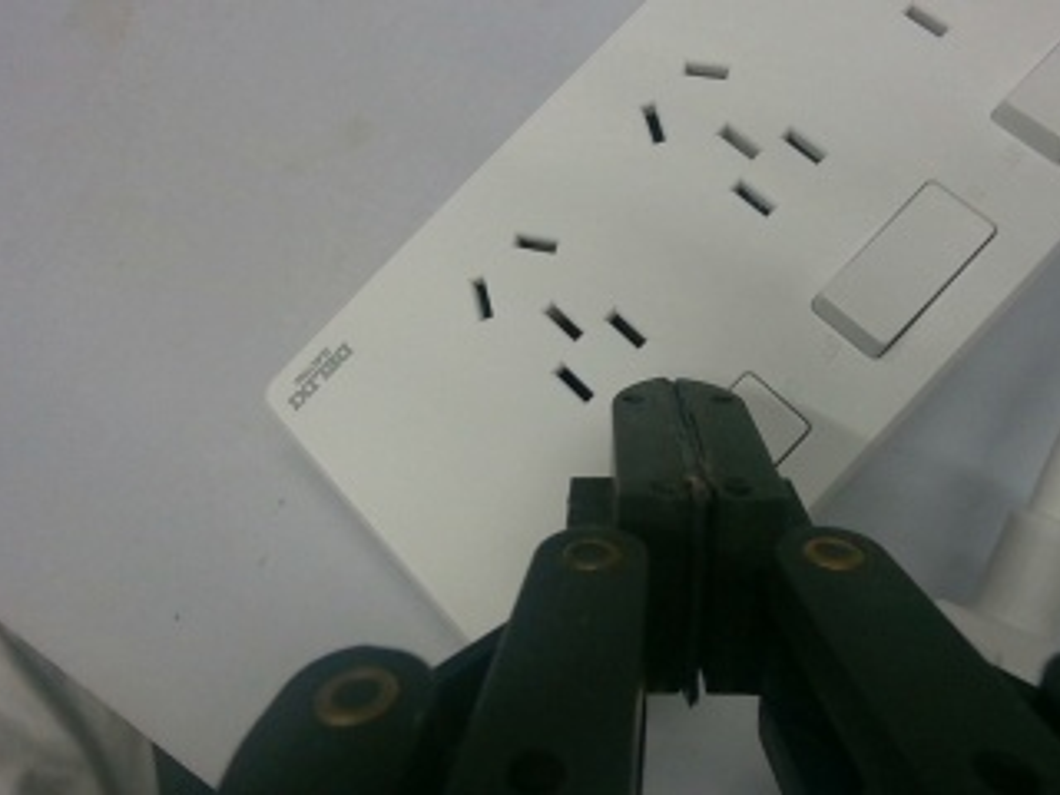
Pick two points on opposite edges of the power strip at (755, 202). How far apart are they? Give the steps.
Physical size ≈ 8.5 cm
Edge pixels: (601, 51), (932, 376)
Apparent size = √((932 - 601)² + (376 - 51)²) = 464 px
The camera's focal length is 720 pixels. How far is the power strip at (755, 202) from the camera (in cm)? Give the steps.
Distance = focal length × physical size / apparent size = 720 × 8.5 / 464 = 13.2 cm
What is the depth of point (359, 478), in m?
0.127
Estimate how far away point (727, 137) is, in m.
0.128
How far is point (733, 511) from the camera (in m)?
0.074
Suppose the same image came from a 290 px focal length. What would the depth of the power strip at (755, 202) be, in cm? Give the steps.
Distance = focal length × physical size / apparent size = 290 × 8.5 / 464 = 5.3 cm
